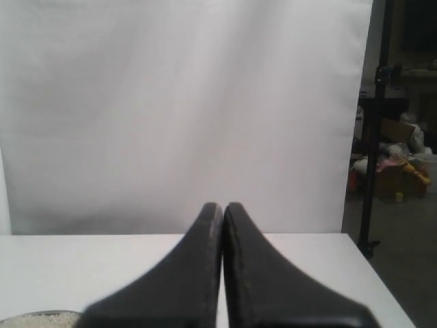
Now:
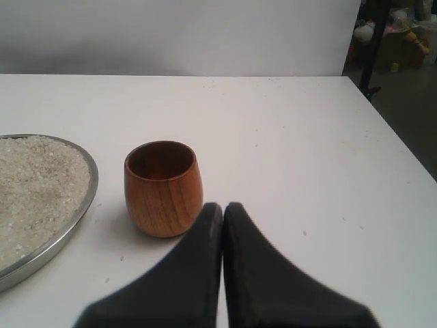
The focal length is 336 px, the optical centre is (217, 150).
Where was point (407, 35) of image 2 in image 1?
[405, 167]
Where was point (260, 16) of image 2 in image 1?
[263, 183]
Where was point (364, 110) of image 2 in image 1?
[365, 272]
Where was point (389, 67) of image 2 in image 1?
[393, 197]
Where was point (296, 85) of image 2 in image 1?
[300, 242]
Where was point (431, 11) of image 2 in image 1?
[424, 145]
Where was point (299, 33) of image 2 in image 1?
[298, 197]
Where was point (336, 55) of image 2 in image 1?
[333, 214]
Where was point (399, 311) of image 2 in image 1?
out of view
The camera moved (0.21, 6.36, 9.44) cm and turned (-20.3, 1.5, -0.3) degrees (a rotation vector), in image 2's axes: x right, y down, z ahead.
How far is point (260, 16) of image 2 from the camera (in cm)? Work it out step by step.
Same point in image 1: (263, 183)
Lens distortion: small
With the camera's turn undone = (263, 183) rotated by (20.3, -1.5, 0.3) degrees = (255, 62)
Parallax in y = 62 - 16 = 46 px
Pixels from centre = 62 - 150 = -88 px
Depth = (focal length × move down - pixels from centre × move ahead) / parallax = (336 × 6.36 - (-88) × 9.44) / 46 = (2136.96 - (-830.72)) / 46 = 2967.68 / 46 = 64.5 cm
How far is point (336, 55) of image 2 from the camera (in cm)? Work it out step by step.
Same point in image 1: (333, 214)
Lens distortion: small
With the camera's turn undone = (333, 214) rotated by (20.3, -1.5, 0.3) degrees = (323, 94)
Parallax in y = 94 - 55 = 39 px
Pixels from centre = 94 - 150 = -56 px
Depth = (focal length × move down - pixels from centre × move ahead) / parallax = (336 × 6.36 - (-56) × 9.44) / 39 = (2136.96 - (-528.64)) / 39 = 2665.6 / 39 = 68.3 cm
